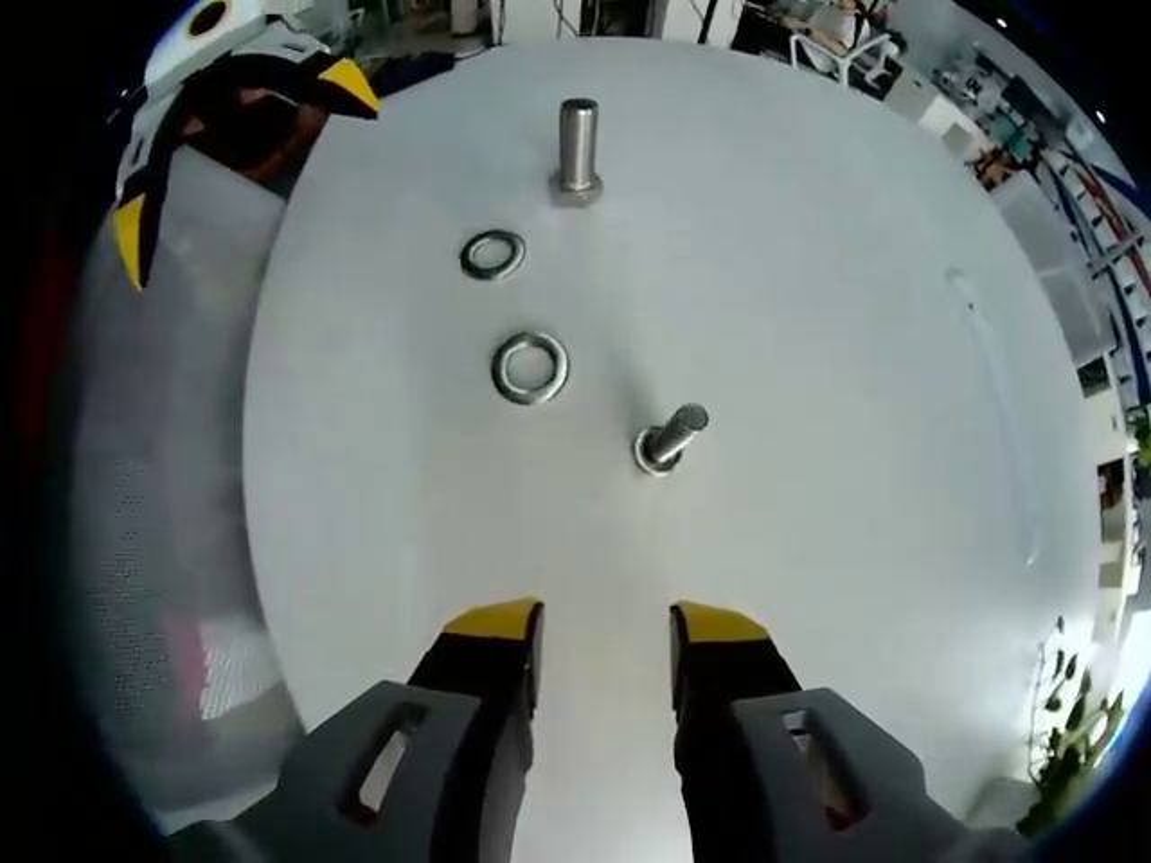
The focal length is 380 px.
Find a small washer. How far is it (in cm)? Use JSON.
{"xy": [542, 394], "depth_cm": 16.3}
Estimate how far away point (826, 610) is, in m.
0.15
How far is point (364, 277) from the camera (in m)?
0.18
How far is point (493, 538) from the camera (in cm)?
15.0
